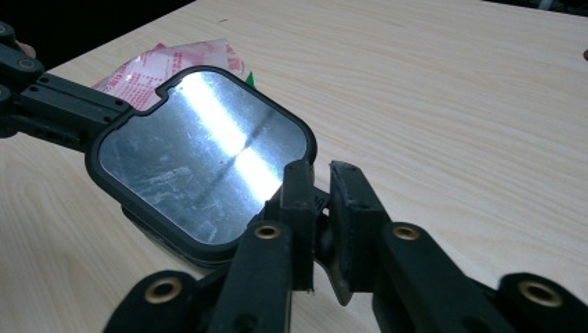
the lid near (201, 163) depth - 13 cm
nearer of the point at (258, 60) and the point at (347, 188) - The point at (347, 188)
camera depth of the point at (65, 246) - 22 cm
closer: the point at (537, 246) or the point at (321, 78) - The point at (537, 246)
